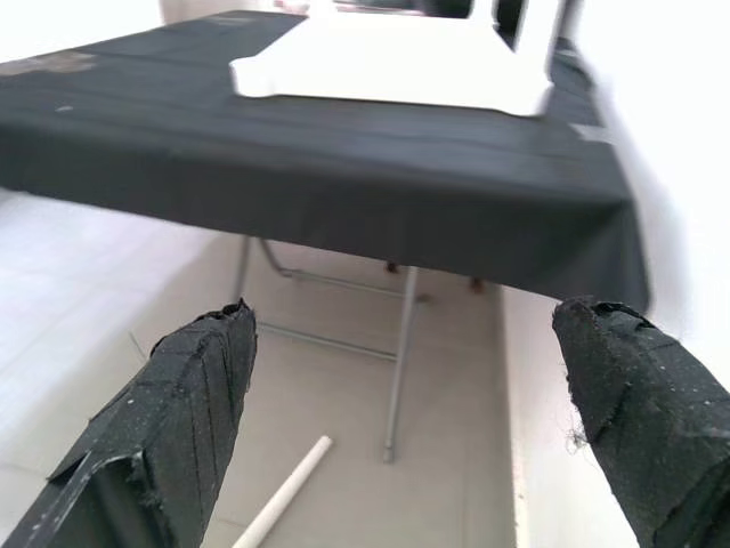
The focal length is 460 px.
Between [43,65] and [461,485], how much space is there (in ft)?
3.286

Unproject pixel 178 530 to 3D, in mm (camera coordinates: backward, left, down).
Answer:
(-67, 27, 38)

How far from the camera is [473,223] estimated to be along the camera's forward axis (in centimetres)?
41.2

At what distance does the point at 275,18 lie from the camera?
1.001m

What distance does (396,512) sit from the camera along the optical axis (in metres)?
0.869

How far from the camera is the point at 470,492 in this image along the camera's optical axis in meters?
0.905

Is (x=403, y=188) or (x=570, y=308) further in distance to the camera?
(x=403, y=188)

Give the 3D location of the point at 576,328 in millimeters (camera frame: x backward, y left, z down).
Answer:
(-93, -43, 12)

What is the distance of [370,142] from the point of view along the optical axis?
1.560ft

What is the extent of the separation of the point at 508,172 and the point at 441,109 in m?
0.179

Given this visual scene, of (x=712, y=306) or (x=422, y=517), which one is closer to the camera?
(x=712, y=306)

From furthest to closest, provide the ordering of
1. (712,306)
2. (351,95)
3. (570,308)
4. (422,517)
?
(422,517) > (351,95) > (712,306) > (570,308)

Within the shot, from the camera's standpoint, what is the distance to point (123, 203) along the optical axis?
523 millimetres

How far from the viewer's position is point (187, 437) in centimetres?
7.0

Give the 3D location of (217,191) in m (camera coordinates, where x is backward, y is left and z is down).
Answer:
(-0.479, 0.154, -0.080)

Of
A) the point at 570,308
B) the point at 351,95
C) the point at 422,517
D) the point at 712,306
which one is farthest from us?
the point at 422,517

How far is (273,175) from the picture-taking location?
0.453 meters

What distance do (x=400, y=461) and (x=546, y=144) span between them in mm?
714

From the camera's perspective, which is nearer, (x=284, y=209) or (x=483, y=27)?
(x=284, y=209)

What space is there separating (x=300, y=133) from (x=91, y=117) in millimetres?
232

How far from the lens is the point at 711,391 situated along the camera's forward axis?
2.62 inches

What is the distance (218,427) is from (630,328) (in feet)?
0.247

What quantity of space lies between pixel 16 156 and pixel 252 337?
1.925 ft
